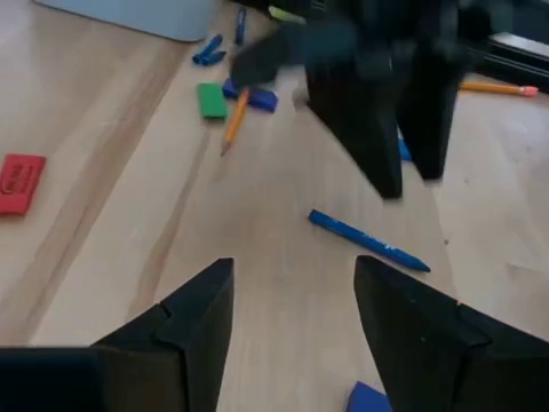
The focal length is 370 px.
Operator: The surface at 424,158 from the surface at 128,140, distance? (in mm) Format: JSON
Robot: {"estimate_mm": 201}
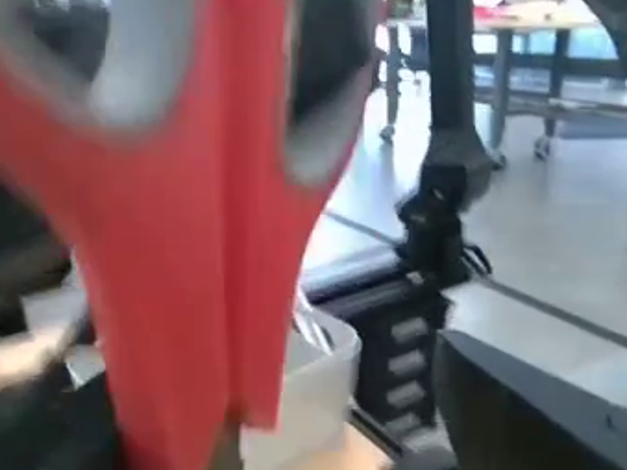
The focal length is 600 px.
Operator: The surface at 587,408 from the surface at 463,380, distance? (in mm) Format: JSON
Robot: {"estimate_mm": 23}
